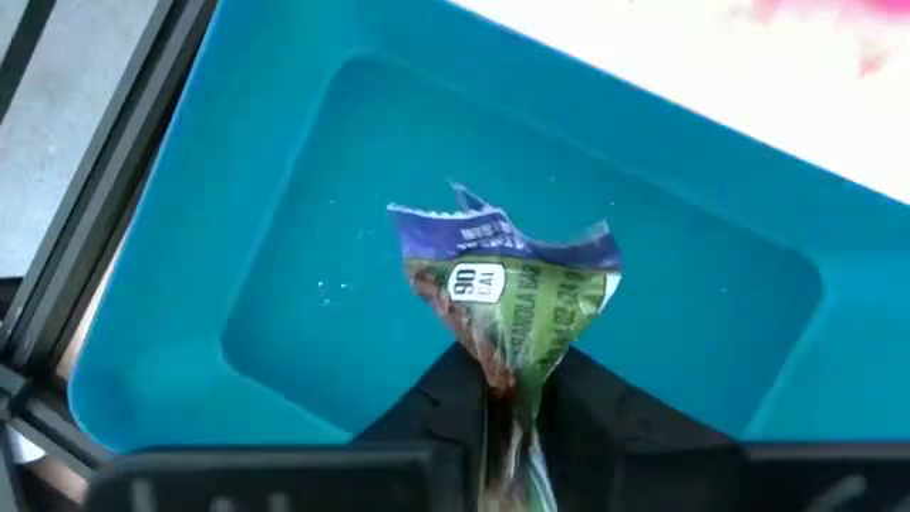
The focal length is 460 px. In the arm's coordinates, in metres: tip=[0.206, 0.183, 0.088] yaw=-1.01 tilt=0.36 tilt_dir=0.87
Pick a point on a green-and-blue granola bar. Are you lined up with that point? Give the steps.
Green-and-blue granola bar: at (508, 290)
Where the gripper would land: (501, 340)
Error right in the picture ≈ 0.003 m
Error up in the picture ≈ 0.014 m
Picture right, in the arm's axes = (cos(yaw), sin(yaw)) = (cos(-1.01), sin(-1.01)) = (0.532, -0.847)
Picture up, in the arm's axes = (-sin(yaw), cos(yaw)) = (0.847, 0.532)
Move = error right · picture right + error up · picture up = 0.003 · (0.532, -0.847) + 0.014 · (0.847, 0.532) = (0.013, 0.005) m
New position = tip + move = (0.206, 0.183) + (0.013, 0.005) = (0.219, 0.188) m
Distance to move = √(0.013² + 0.005²) = 0.014 m
Lined up (within 0.02 m)? 0.014 < 0.02, so yes
